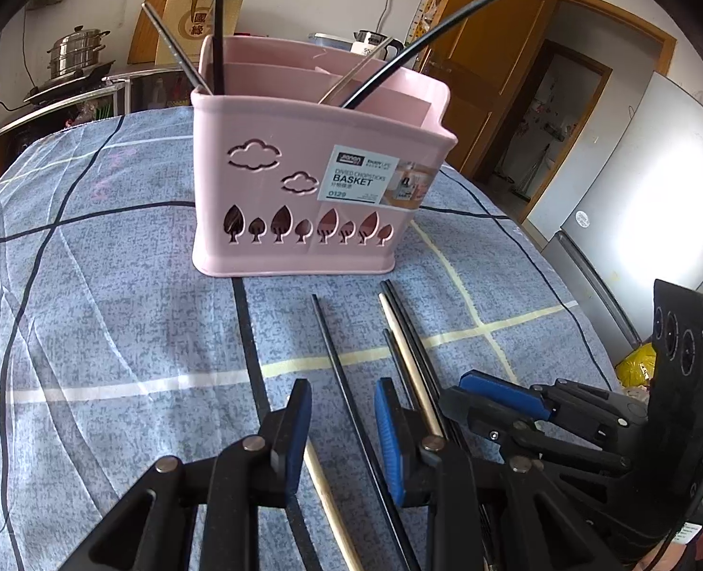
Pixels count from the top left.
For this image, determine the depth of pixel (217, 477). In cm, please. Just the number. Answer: 5.6
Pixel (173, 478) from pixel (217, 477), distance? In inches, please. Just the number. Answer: 0.5
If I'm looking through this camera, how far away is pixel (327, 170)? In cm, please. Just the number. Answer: 14.5
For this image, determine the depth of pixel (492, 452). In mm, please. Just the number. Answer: 140
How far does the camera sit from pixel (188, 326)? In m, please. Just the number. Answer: 0.138
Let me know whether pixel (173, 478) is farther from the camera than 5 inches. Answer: No.
